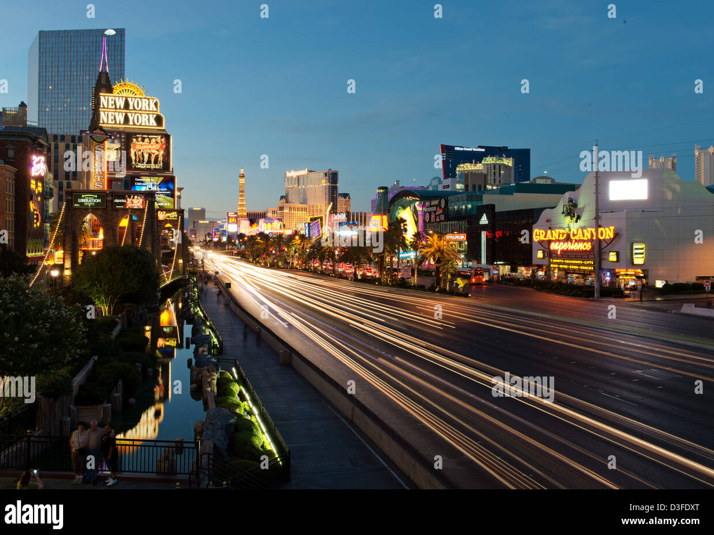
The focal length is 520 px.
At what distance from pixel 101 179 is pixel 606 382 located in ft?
200

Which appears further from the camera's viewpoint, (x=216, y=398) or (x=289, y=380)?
(x=289, y=380)

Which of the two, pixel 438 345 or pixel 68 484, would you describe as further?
pixel 438 345

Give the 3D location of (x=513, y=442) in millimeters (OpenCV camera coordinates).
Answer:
(4312, 4809, 14309)

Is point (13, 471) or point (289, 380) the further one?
point (289, 380)

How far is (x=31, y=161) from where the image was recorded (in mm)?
76744

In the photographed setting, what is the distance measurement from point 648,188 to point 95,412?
2449 inches

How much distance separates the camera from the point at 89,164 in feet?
255

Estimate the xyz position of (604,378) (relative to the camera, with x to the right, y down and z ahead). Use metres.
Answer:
(10.14, 4.56, 21.38)

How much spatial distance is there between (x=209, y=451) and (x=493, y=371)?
13.9 m

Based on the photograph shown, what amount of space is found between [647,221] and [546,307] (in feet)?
72.4

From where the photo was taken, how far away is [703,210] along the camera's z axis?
6069cm

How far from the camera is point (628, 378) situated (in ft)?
70.2

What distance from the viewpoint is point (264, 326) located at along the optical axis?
33720mm

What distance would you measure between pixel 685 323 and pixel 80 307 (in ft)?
127

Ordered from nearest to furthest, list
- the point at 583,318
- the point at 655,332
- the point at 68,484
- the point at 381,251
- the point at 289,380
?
1. the point at 68,484
2. the point at 289,380
3. the point at 655,332
4. the point at 583,318
5. the point at 381,251

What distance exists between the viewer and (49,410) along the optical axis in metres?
16.5

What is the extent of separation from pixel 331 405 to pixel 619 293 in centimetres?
4731

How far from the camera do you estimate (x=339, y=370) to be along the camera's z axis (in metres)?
23.5

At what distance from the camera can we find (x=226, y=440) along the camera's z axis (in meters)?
14.0

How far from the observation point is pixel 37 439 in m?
14.5

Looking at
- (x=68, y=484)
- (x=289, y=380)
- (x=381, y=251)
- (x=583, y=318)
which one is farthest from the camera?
(x=381, y=251)

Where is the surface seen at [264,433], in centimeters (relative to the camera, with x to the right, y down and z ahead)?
(-287, 518, 1613)
